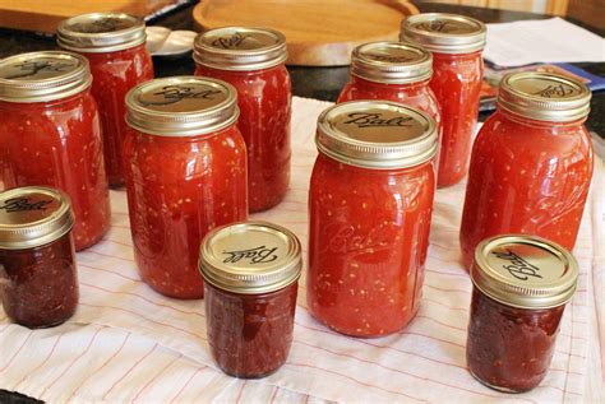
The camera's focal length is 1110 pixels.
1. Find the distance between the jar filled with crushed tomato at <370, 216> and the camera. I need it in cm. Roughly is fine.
84 centimeters, roughly.
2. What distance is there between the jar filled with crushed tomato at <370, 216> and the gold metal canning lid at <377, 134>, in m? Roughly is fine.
I get 0.06 meters.
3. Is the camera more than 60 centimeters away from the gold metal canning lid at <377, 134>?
Yes
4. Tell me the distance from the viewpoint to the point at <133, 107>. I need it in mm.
About 880 millimeters.
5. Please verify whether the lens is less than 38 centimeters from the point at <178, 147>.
No
